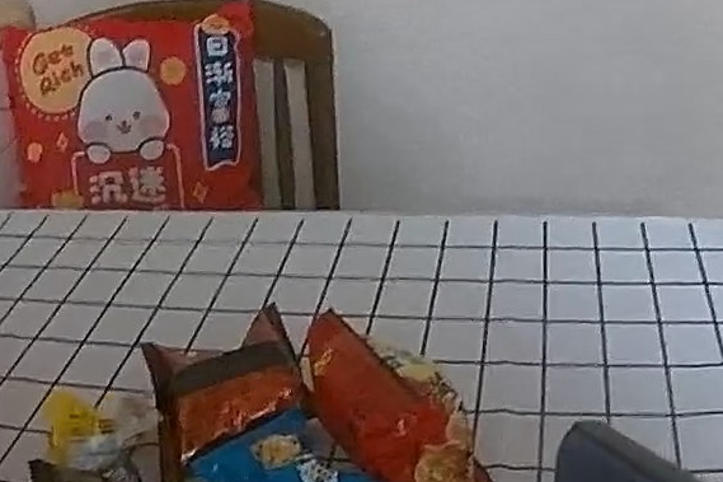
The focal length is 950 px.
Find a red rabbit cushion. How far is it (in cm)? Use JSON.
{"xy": [132, 113], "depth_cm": 125.4}
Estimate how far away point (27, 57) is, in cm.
127.5
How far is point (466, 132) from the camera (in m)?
1.334
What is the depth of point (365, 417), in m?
0.429
